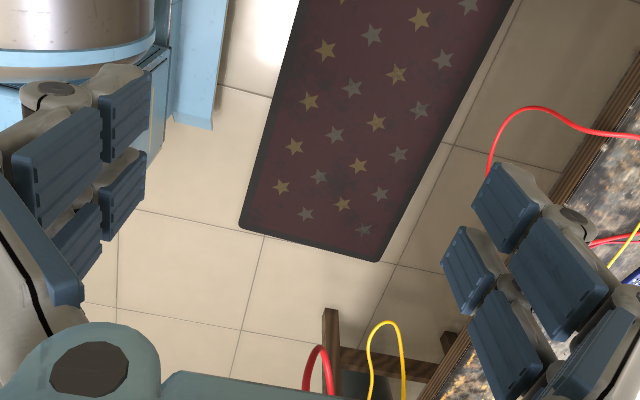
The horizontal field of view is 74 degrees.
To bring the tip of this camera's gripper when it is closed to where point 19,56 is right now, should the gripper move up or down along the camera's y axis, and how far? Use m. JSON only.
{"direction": "up", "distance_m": 0.146}

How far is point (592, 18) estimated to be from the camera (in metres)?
1.029

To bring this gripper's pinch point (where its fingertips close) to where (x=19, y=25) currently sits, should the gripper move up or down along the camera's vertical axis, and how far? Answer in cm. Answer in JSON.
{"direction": "up", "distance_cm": 17.4}

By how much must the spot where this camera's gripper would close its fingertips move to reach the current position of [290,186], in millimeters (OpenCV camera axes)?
(-86, -34, 1118)

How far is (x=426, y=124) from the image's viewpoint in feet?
3.820

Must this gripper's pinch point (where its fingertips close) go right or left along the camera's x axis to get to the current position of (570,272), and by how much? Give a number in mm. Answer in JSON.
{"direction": "right", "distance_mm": 62}

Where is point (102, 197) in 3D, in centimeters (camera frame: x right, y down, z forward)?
(-6.3, -0.1, 12.3)

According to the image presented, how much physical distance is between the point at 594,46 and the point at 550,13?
0.152 metres

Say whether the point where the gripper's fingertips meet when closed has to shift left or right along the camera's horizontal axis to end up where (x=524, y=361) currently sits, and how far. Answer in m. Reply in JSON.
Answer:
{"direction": "right", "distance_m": 0.056}

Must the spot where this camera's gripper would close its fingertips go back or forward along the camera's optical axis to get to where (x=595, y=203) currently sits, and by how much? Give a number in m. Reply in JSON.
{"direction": "forward", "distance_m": 0.259}

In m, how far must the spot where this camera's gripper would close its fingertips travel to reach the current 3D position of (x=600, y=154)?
0.345

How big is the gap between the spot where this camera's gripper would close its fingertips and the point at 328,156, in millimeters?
1073

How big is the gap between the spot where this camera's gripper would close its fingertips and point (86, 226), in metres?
0.071

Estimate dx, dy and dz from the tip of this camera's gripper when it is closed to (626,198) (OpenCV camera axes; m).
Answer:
(0.292, 0.004, 0.256)

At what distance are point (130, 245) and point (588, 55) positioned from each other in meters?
1.425

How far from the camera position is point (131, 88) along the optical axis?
0.119 m

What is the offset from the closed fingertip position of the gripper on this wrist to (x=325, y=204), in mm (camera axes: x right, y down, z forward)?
(19, 20, 1151)

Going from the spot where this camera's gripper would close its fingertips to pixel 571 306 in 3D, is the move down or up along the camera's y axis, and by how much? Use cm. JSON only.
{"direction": "down", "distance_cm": 3.1}

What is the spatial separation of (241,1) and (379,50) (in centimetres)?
35.1

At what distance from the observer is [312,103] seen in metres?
1.133
